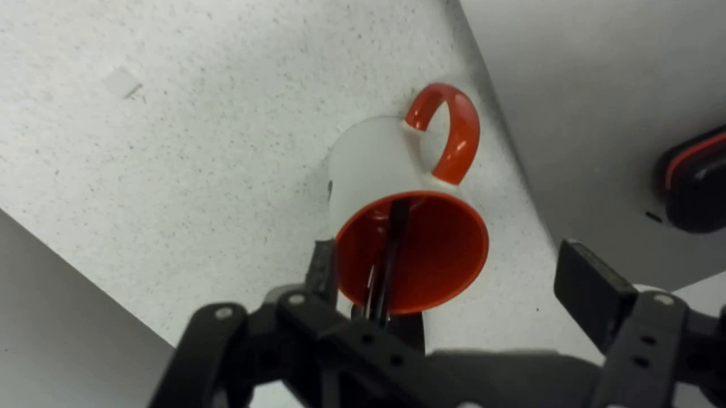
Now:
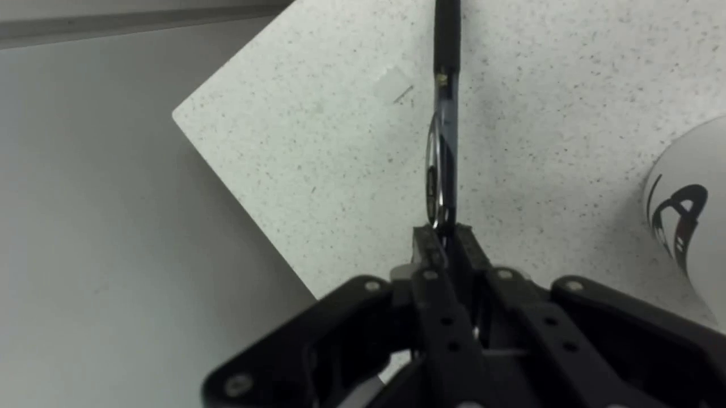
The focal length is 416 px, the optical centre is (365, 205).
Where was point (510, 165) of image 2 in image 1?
[237, 153]
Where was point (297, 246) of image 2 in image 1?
[48, 225]
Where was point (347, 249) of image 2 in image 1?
[103, 225]
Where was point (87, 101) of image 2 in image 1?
out of view
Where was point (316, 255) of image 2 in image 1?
[71, 233]
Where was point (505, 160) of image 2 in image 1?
[232, 149]
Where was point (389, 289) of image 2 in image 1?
on the gripper
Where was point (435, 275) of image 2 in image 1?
on the gripper
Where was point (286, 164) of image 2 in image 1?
[20, 148]
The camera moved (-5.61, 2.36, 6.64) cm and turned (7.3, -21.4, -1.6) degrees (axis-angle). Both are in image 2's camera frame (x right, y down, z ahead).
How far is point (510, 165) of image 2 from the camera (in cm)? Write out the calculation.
Same point in image 1: (237, 153)
Lens distortion: small
With the camera's turn undone = (237, 153) rotated by (-7.3, 21.4, 1.6) degrees = (397, 207)
Shift in x = 397 - 510 = -113 px
Pixels from centre = 397 - 365 = 32 px
Depth = (focal length * move right - pixels from centre * move ahead) / shift = (416 * (-5.61) - 32 * 6.64) / (-113) = (-2333.76 - 212.48) / (-113) = -2546.24 / (-113) = 22.5 cm
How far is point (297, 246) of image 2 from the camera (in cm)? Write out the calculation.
Same point in image 1: (48, 225)
Lens distortion: small
With the camera's turn undone = (48, 225) rotated by (-7.3, 21.4, 1.6) degrees = (243, 266)
Shift in x = 243 - 297 = -54 px
Pixels from centre = 243 - 365 = -122 px
Depth = (focal length * move right - pixels from centre * move ahead) / shift = (416 * (-5.61) - (-122) * 6.64) / (-54) = (-2333.76 - (-810.08)) / (-54) = -1523.68 / (-54) = 28.2 cm
